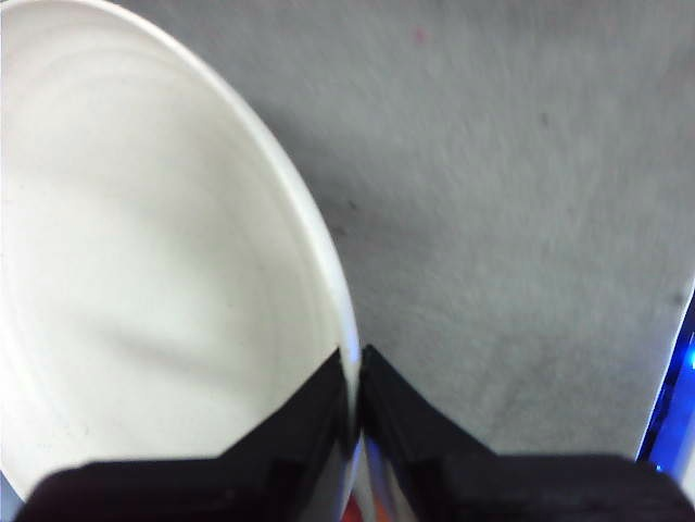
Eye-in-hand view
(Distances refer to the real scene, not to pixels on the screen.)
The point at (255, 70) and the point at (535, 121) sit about 27.3 centimetres from each other.
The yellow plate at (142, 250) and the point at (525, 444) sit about 29.9 centimetres from each other.
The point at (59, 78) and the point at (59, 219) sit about 5.3 centimetres from each other.
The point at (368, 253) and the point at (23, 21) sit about 29.6 centimetres from each other.
